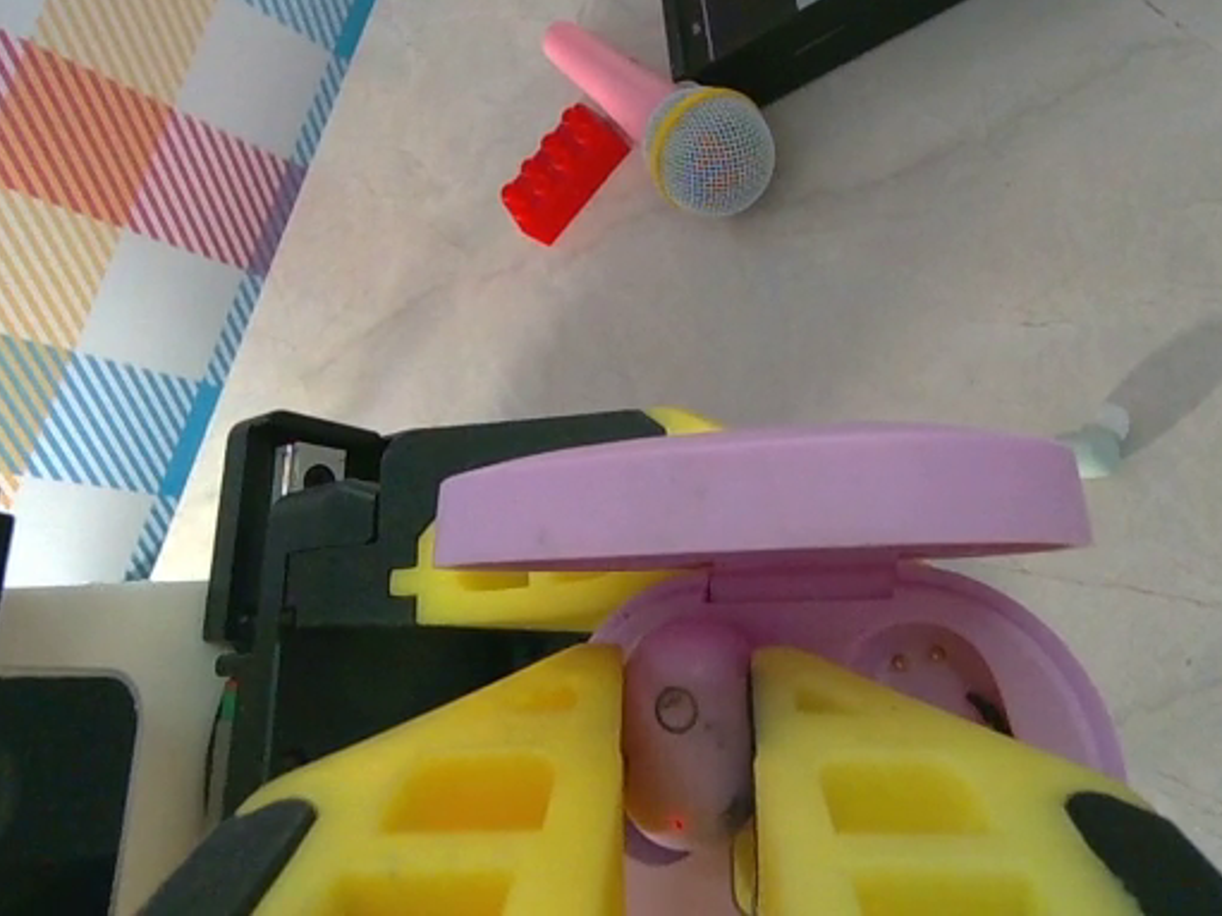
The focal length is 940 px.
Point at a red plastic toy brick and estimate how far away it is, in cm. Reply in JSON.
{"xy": [551, 175], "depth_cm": 44.8}
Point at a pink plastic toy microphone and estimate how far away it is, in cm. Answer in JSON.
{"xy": [658, 120], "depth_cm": 37.2}
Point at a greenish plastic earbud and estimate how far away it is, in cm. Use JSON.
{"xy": [1098, 453], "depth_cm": 27.9}
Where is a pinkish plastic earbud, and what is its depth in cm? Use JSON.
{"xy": [682, 689], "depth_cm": 8.5}
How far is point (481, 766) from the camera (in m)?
0.070
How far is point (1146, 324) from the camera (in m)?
0.291
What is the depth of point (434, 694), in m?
0.140
